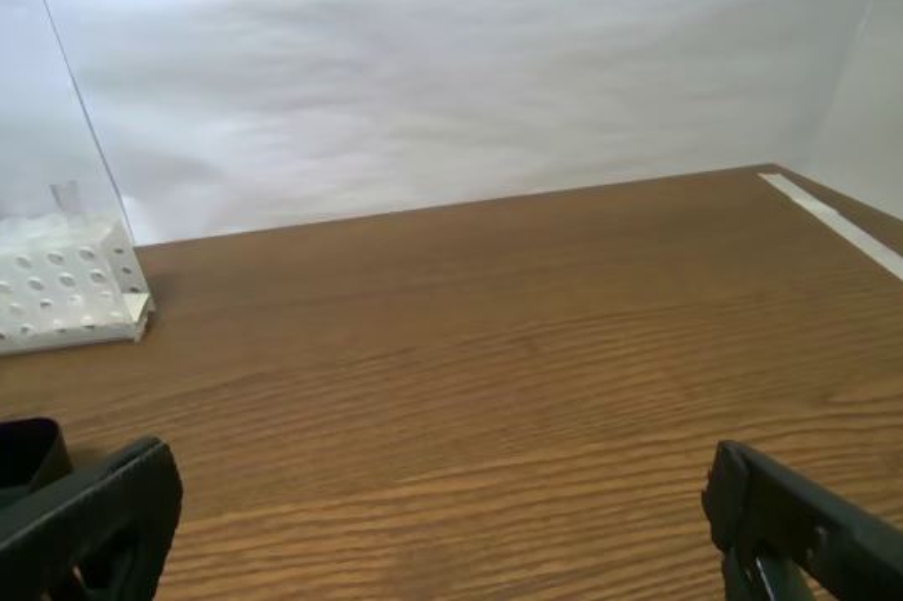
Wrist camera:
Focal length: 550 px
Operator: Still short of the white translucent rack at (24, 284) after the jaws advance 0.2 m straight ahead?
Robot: Yes.
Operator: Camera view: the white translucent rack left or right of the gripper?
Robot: left
